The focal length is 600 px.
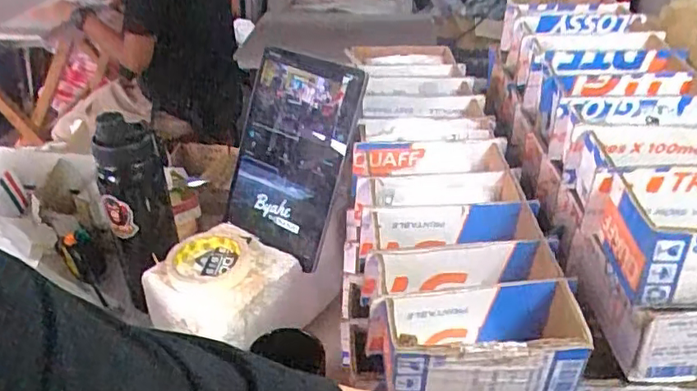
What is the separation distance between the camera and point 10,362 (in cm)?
21.9

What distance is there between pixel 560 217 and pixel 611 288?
0.490ft

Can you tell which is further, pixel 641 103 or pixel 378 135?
pixel 378 135

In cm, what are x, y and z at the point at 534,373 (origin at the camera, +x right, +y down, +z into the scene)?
(14.3, 13.6, 45.9)

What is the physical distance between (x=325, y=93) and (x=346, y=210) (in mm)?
144

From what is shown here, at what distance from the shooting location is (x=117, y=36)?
1776 mm

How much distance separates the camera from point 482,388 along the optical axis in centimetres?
46.6

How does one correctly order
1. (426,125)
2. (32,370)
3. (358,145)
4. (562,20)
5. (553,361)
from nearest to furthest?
(32,370)
(553,361)
(358,145)
(426,125)
(562,20)

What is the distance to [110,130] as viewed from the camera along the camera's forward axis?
733 mm

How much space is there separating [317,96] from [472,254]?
30.0cm

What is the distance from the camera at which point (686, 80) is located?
0.675m

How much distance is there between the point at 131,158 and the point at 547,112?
19.38 inches

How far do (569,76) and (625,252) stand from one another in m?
0.300

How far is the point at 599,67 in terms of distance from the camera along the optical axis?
0.721m

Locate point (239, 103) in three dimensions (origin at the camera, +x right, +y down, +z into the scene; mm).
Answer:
(-316, -266, 1738)

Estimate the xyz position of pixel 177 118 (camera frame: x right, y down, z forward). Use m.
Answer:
(-0.547, -0.246, 1.916)

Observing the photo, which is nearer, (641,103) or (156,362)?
(156,362)

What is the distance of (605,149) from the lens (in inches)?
22.52

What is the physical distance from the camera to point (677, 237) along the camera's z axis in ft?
1.437

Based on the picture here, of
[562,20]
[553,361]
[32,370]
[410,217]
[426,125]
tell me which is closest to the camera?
[32,370]

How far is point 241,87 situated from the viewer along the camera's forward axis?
167.8 centimetres

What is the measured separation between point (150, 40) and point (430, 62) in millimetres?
1113

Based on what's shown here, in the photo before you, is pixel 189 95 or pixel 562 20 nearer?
pixel 562 20
